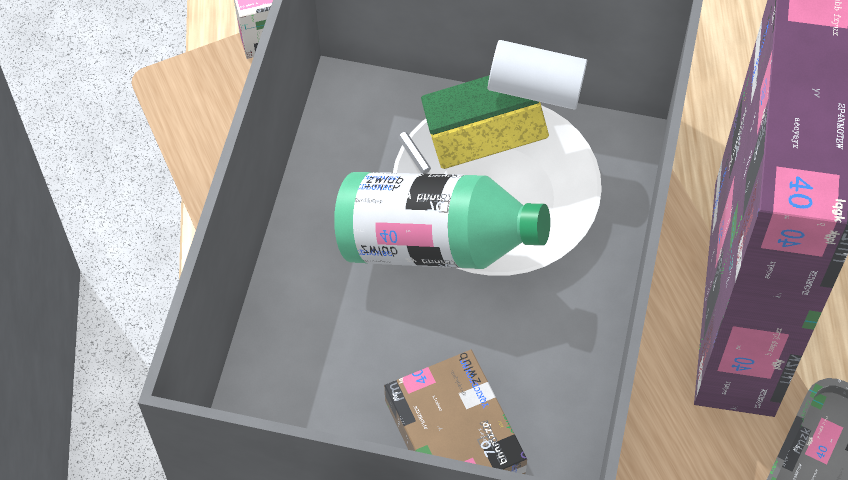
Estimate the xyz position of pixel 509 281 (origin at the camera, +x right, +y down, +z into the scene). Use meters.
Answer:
(0.065, 0.032, 1.287)

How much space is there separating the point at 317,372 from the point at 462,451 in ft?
0.437

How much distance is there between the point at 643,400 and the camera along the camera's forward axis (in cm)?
124.2

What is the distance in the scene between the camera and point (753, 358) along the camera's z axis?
3.800ft

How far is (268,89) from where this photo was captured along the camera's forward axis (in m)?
1.222

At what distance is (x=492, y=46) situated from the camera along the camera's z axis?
1325mm

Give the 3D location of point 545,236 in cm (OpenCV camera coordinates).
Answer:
(8.7, -0.2, 121.1)

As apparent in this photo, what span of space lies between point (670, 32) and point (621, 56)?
5.3 centimetres

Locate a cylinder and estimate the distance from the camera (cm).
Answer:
(537, 74), 123.2 cm

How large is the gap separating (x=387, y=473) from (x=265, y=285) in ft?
0.870

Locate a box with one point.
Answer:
[454,415]

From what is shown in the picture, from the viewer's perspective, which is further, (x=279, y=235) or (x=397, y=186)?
(x=279, y=235)

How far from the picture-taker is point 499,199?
3.948ft

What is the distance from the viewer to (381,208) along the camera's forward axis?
1218mm

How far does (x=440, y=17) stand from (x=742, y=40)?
26.8 cm

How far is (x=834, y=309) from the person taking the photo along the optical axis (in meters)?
1.279

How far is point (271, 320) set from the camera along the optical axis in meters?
1.272

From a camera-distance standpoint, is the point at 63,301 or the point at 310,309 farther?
the point at 63,301

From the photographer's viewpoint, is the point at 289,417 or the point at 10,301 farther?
the point at 10,301
